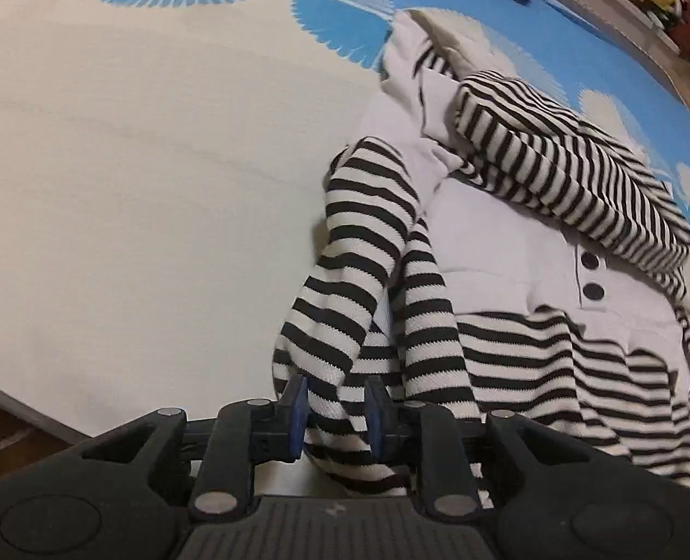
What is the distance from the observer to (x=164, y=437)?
7.8 centimetres

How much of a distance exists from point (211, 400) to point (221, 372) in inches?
0.67

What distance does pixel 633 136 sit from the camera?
0.55m

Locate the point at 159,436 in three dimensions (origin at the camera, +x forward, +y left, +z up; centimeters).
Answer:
(7.8, 4.1, -3.4)

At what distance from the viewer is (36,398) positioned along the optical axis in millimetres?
181

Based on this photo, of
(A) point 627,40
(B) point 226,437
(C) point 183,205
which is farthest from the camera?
(A) point 627,40

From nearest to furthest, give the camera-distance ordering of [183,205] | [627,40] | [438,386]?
[438,386], [183,205], [627,40]

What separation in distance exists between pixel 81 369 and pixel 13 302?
2.76 inches

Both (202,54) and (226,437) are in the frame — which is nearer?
(226,437)

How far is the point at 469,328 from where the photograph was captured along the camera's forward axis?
0.26 meters

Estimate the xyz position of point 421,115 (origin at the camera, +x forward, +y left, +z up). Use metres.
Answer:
(0.356, -0.072, 0.155)

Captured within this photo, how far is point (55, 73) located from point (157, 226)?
0.23 meters

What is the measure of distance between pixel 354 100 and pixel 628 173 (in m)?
0.32

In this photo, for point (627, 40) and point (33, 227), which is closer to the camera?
point (33, 227)

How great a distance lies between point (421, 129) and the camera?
1.156ft

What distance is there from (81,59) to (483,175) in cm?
40.1

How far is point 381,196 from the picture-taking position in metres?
0.23

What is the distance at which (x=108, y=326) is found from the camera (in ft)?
0.70

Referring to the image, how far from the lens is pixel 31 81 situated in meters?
0.27

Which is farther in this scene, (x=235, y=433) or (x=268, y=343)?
(x=268, y=343)

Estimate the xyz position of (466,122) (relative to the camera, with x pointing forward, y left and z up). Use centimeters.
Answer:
(32.2, -10.4, 13.5)

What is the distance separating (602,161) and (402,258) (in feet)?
0.96

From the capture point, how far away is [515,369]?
25.0 centimetres
